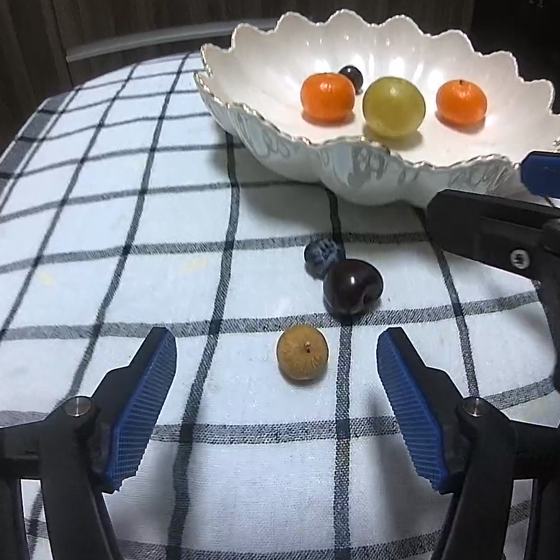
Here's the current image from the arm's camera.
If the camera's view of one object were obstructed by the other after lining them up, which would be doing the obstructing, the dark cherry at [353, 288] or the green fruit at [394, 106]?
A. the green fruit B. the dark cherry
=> B
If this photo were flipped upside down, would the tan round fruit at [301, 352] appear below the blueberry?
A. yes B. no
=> B
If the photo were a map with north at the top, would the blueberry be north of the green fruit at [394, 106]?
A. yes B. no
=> B
